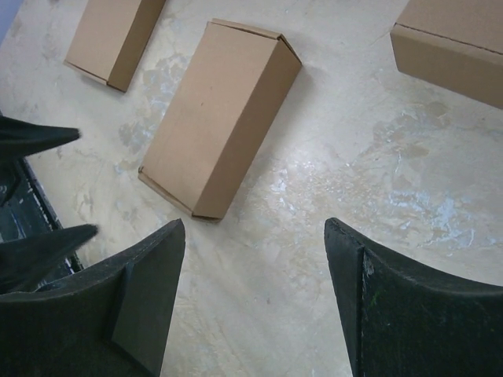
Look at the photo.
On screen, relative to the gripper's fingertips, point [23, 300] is lower.
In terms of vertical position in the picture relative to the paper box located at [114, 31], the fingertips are further down.
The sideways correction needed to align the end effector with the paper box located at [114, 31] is 20 centimetres left.
